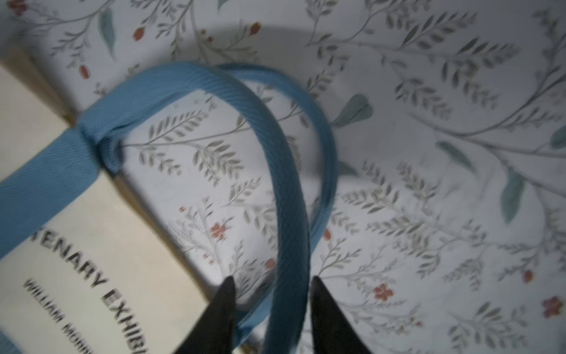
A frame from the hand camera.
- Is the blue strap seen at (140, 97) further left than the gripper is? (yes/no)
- yes
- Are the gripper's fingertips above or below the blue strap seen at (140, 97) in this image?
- below
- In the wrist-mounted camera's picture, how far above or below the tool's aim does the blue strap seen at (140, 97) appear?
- up 7.1 cm
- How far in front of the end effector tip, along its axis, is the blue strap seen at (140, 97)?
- 7.3 cm
